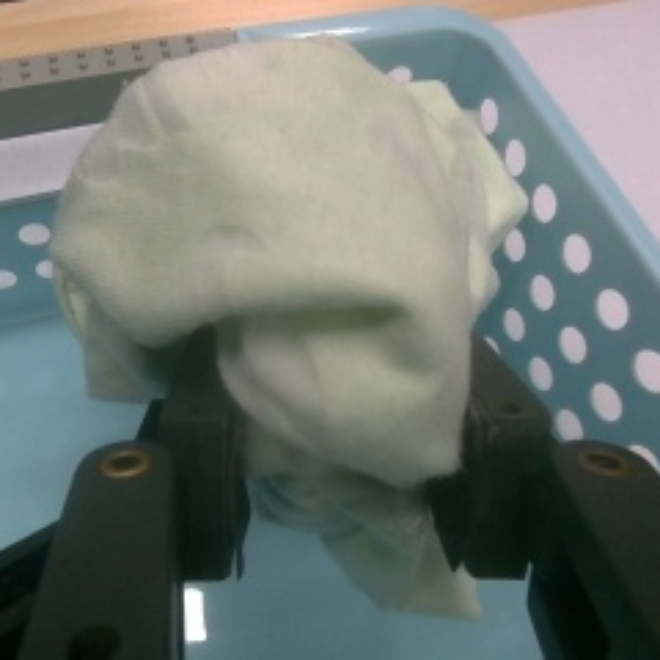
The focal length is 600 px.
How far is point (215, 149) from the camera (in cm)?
7.3
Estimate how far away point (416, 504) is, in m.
0.088
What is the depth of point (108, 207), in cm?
7.9
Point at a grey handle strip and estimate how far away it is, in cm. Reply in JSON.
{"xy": [48, 86], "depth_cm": 13.3}
